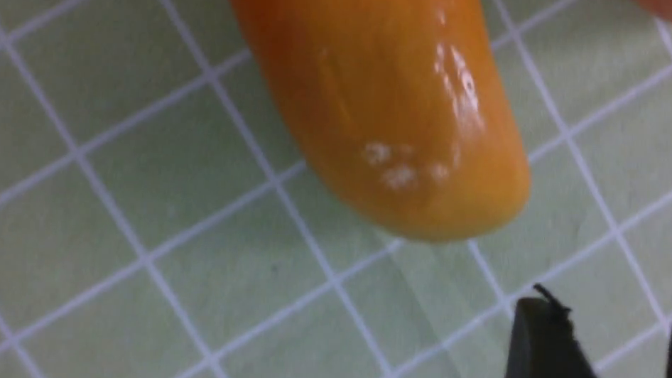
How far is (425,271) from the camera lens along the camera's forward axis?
22.9cm

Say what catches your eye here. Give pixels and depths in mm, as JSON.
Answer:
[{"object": "mango", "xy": [370, 74], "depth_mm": 164}]

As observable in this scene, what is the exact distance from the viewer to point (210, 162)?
0.215 m

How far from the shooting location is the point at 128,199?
0.213 meters

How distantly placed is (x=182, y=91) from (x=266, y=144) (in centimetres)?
3.2

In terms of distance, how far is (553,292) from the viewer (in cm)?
23.6

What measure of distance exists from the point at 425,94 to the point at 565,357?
0.290 feet

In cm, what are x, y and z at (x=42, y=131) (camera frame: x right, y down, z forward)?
(-9.2, -1.8, 20.7)

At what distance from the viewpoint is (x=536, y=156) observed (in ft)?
0.756

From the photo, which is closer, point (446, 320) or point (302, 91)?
point (302, 91)

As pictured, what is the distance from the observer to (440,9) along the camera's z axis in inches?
6.47

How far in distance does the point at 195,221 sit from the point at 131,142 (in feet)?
0.107

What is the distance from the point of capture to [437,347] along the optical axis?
0.762 ft

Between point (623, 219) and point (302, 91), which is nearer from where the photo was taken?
point (302, 91)

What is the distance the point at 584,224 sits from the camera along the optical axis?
0.235 metres

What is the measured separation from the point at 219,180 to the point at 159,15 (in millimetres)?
56

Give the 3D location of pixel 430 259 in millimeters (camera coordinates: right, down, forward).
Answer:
(34, 25, 229)
